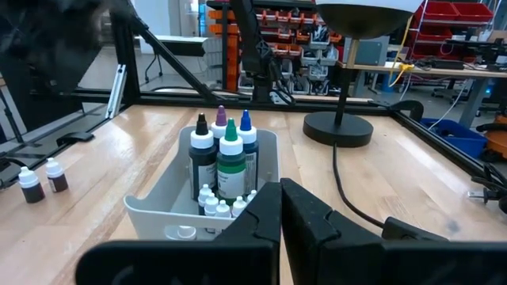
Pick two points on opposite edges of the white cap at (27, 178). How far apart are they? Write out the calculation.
Actual span ≈ 2.6 cm
Endpoints: (23, 167), (31, 186)
Apparent span = √((31 − 23)² + (186 − 167)²) = 21 px
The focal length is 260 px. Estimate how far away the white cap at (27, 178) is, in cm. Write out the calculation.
Depth = focal length × actual span ÷ apparent span = 260 × 2.6 ÷ 21 = 32.2 cm
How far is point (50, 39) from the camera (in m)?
0.287
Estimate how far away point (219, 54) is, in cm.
264.6
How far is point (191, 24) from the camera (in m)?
4.416
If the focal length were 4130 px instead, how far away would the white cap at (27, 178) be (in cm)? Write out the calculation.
Depth = focal length × actual span ÷ apparent span = 4130 × 2.6 ÷ 21 = 511.3 cm
